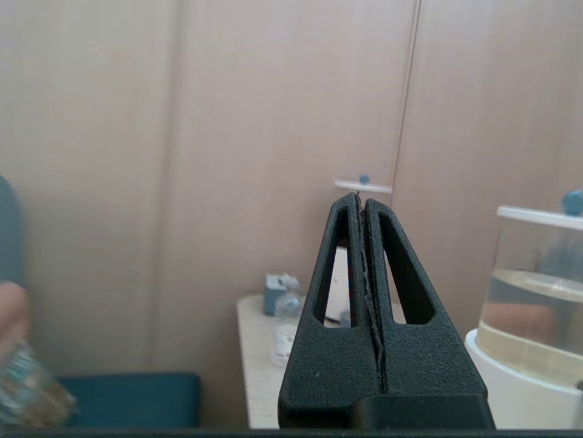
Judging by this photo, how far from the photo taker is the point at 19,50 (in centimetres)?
121.7

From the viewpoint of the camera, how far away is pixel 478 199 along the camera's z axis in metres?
1.462

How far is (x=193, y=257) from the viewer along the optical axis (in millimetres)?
1371

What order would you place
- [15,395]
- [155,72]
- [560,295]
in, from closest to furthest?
[560,295]
[15,395]
[155,72]

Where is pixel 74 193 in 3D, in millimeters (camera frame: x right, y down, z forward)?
(-673, -80, 1291)

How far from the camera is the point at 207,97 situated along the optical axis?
1306 mm

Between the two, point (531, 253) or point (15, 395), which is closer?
point (531, 253)

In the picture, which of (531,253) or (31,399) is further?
(31,399)

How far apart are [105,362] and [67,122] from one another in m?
0.787

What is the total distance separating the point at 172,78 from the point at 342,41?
1.860ft

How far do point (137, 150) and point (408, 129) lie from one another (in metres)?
0.914

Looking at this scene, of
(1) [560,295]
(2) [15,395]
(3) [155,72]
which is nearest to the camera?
(1) [560,295]

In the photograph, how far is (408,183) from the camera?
1.426 m

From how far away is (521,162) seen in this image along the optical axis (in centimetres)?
146.6

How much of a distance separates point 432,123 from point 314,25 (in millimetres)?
529

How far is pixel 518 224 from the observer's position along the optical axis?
0.568 metres

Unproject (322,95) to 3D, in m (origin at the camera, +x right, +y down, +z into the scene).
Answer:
(0.108, -0.419, 1.354)

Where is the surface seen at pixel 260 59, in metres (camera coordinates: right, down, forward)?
(-0.098, -0.516, 1.311)

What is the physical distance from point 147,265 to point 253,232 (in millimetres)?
362

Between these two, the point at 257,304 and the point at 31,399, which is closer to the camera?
the point at 31,399

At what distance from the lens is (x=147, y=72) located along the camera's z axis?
50.04 inches

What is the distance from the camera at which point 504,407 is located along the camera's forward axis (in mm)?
509

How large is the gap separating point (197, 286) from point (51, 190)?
0.537 metres
